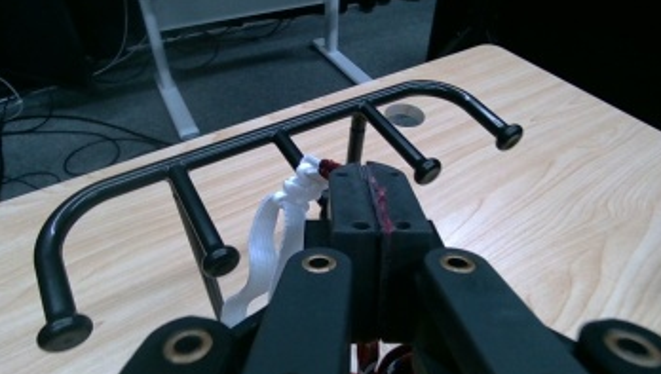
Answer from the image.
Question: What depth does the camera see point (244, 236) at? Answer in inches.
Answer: In this image, the depth of point (244, 236) is roughly 14.6 in.

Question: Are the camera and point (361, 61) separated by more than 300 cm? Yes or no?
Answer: No.

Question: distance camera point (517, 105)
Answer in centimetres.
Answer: The camera sees point (517, 105) at a depth of 52.8 cm.

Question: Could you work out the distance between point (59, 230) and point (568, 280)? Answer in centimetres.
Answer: The distance of point (59, 230) from point (568, 280) is about 36.5 cm.

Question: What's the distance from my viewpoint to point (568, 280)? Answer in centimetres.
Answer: In camera coordinates, point (568, 280) has a depth of 34.9 cm.

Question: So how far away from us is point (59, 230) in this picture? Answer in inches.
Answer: The distance between the lens and point (59, 230) is 5.3 in.

